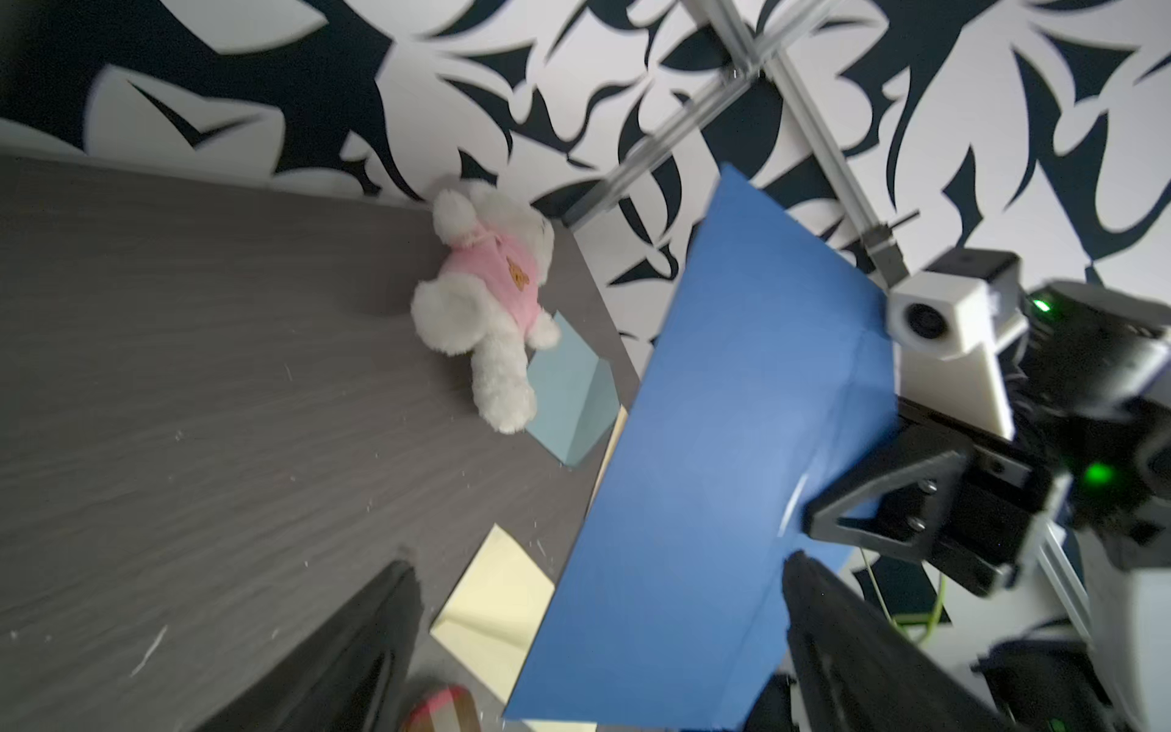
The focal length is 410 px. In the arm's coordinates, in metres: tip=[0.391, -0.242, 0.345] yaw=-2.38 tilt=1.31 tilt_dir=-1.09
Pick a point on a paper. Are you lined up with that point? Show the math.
Paper: at (485, 626)
Going straight down, the gripper lands at: (236, 682)
Error right in the image: about 0.181 m
Error up in the image: about 0.050 m
Image right, in the arm's axes = (cos(yaw), sin(yaw)) = (cos(-2.38), sin(-2.38)) = (-0.724, -0.690)
Image up, in the arm's axes = (-sin(yaw), cos(yaw)) = (0.690, -0.724)
Move = error right * image right + error up * image up = 0.181 * (-0.724, -0.690) + 0.050 * (0.690, -0.724) = (-0.097, -0.161) m
Goal = tip + move = (0.391, -0.242) + (-0.097, -0.161) = (0.294, -0.403) m
Distance to move = sqrt((-0.097)^2 + (-0.161)^2) = 0.188 m
Lined up (within 0.02 m)? 0.188 >= 0.02, so no
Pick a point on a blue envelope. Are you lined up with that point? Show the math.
Blue envelope: at (766, 394)
Going straight down, the gripper lands at: (236, 682)
Error right in the image: about 0.072 m
Error up in the image: about 0.074 m
Image right, in the arm's axes = (cos(yaw), sin(yaw)) = (cos(-2.38), sin(-2.38)) = (-0.724, -0.690)
Image up, in the arm's axes = (-sin(yaw), cos(yaw)) = (0.690, -0.724)
Move = error right * image right + error up * image up = 0.072 * (-0.724, -0.690) + 0.074 * (0.690, -0.724) = (-0.001, -0.103) m
Goal = tip + move = (0.391, -0.242) + (-0.001, -0.103) = (0.390, -0.345) m
Distance to move = sqrt((-0.001)^2 + (-0.103)^2) = 0.103 m
Lined up (within 0.02 m)? 0.103 >= 0.02, so no
